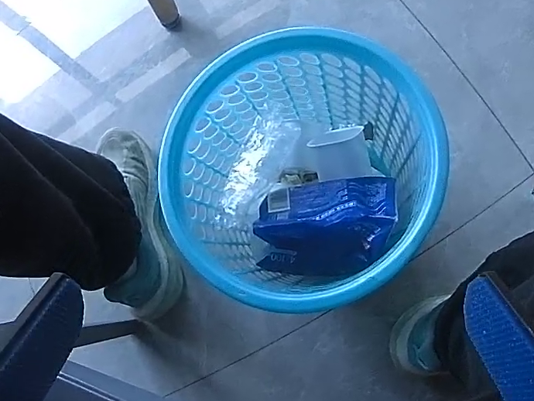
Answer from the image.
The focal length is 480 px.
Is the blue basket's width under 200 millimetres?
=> no
